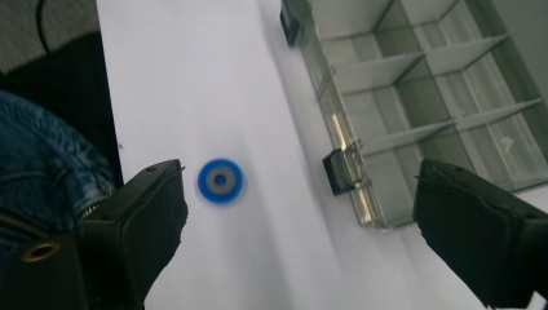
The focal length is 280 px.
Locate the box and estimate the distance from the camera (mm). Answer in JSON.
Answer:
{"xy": [419, 110], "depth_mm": 192}

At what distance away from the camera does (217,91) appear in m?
0.202

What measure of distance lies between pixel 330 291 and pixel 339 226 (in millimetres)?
40

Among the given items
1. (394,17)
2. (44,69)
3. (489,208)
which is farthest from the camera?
(44,69)

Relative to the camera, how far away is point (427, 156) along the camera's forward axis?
0.198m

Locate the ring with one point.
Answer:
(220, 180)

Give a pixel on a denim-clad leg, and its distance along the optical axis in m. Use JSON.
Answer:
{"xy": [44, 155], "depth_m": 0.219}

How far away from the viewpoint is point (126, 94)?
19.5cm

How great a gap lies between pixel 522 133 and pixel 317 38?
6.85 inches

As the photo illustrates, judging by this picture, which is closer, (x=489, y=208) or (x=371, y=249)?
(x=489, y=208)

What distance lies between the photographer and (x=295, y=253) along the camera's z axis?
0.584 ft

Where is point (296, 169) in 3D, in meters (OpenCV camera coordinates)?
(0.016, 0.010, 0.193)

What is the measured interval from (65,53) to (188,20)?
0.628 feet

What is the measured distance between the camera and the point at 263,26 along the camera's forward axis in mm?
220

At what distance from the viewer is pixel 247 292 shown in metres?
0.170

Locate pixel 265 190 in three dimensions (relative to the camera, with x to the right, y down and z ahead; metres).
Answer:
(-0.005, 0.023, 0.187)

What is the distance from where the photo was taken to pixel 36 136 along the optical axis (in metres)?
0.229

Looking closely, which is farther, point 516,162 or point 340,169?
point 516,162

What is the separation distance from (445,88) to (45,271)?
0.835 ft

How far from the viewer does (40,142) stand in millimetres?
225
